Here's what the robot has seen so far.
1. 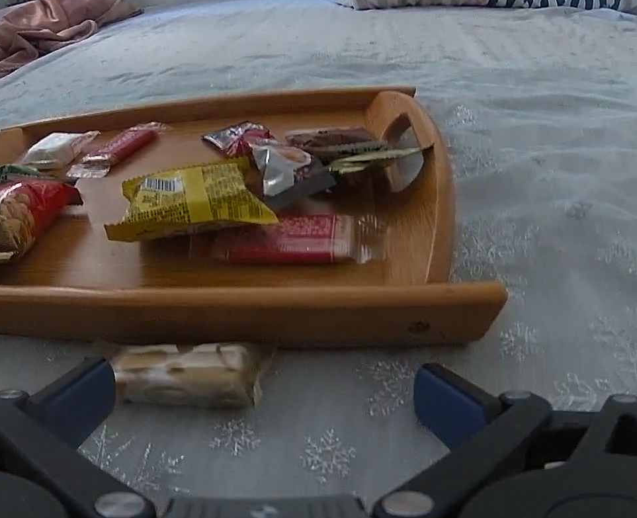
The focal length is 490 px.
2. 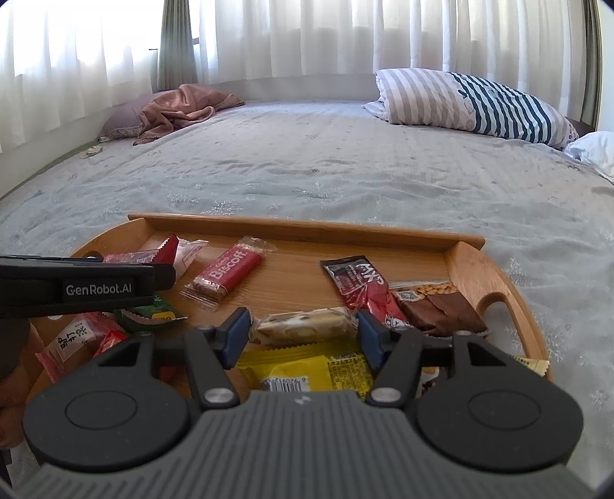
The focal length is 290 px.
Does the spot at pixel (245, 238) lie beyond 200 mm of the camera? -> Yes.
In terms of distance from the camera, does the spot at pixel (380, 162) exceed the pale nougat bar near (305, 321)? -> Yes.
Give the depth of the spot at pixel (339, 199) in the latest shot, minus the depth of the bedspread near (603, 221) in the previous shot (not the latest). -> 119 mm.
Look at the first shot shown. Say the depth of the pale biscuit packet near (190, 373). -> About 157 mm.
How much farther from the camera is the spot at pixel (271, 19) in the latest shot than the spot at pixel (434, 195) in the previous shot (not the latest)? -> 912 mm.
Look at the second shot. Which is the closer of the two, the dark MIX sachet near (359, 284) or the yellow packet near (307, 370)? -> The yellow packet.
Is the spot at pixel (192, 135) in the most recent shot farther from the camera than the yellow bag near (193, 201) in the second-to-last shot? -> Yes.
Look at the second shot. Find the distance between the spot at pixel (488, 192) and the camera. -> About 384 mm.
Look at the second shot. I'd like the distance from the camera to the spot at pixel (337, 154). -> About 524 mm.
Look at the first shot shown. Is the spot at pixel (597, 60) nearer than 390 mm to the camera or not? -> No.
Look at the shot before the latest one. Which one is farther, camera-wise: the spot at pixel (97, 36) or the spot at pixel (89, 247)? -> The spot at pixel (97, 36).
